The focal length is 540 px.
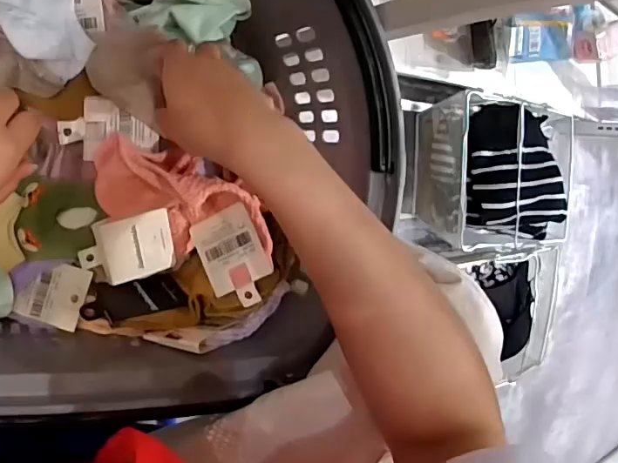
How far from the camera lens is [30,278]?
15.91 inches

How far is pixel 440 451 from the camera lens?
0.908 feet

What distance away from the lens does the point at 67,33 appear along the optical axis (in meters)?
0.365

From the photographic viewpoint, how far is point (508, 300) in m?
0.907

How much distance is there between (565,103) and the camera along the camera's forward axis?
933mm

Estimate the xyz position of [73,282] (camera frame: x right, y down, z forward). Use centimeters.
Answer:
(-19.1, 4.3, 40.8)

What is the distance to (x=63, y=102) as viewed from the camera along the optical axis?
391 millimetres

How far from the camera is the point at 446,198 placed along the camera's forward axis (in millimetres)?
869

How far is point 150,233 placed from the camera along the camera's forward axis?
432 millimetres

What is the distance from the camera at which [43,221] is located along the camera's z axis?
401 millimetres

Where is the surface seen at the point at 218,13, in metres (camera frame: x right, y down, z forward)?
(-0.064, -0.179, 0.414)
